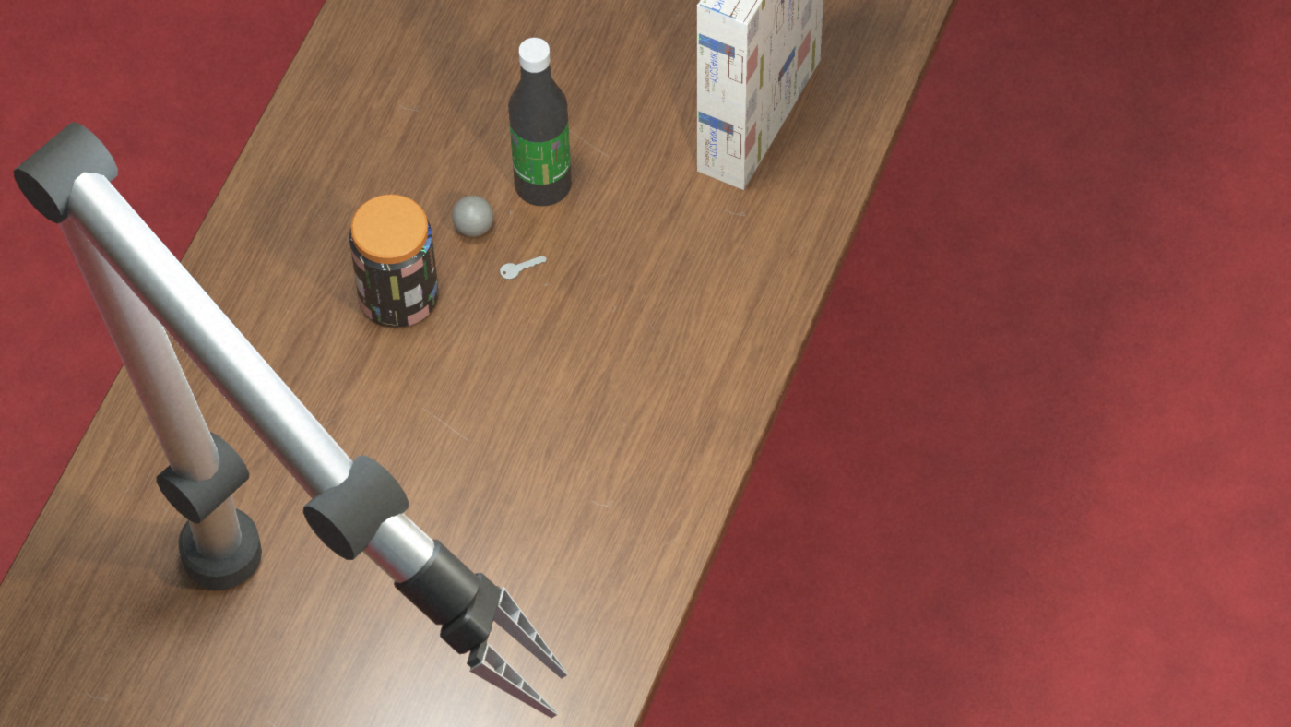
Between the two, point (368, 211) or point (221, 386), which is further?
point (368, 211)

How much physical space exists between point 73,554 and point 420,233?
46.5 cm

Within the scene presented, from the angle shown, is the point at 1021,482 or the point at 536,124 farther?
the point at 1021,482

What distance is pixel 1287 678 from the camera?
13.678 ft

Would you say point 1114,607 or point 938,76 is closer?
point 1114,607

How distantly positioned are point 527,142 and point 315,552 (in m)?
0.472

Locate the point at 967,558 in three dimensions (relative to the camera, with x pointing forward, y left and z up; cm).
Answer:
(426.1, -40.1, -24.2)

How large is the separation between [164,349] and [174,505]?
220mm

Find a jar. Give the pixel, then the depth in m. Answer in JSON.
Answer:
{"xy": [394, 260], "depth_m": 3.393}

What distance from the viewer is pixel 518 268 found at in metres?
3.531

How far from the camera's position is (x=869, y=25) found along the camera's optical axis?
3.691 meters

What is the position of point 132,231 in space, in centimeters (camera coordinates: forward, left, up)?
(287.5, 43.0, 11.1)

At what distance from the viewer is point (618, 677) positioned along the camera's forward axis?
10.785ft

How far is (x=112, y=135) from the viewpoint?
461.4 cm

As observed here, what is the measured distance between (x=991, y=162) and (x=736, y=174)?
107.7cm

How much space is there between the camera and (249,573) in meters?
3.338

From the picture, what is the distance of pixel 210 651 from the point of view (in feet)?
10.851

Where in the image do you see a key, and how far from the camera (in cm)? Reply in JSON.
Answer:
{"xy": [517, 268], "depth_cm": 353.0}

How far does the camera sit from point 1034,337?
4.429m
